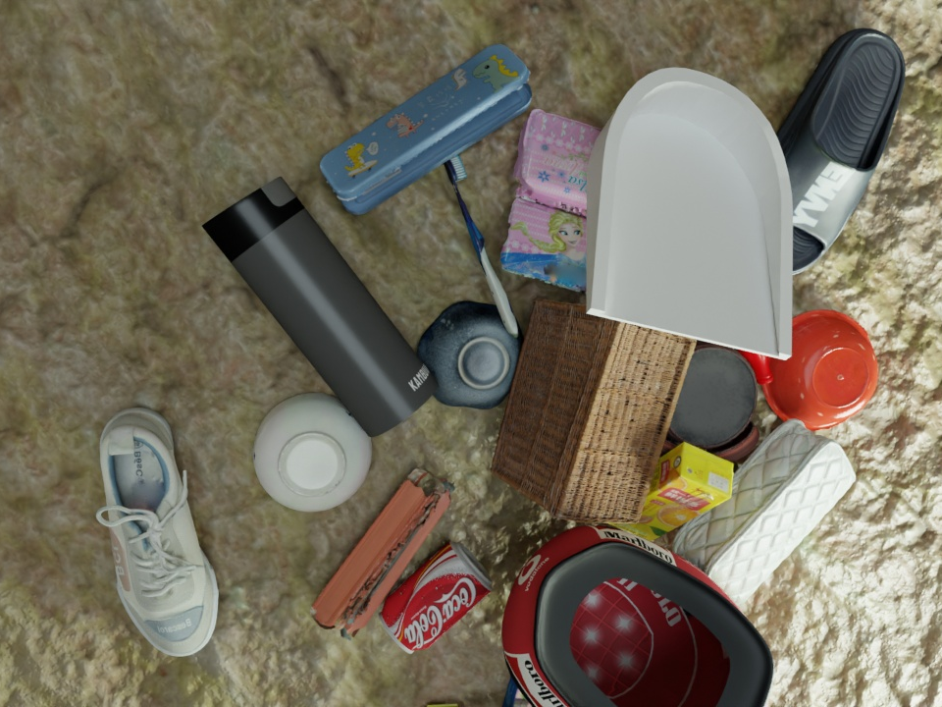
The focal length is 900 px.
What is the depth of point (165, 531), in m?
0.773
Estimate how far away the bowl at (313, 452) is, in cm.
84.5
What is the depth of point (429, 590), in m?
0.853
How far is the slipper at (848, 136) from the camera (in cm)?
88.1
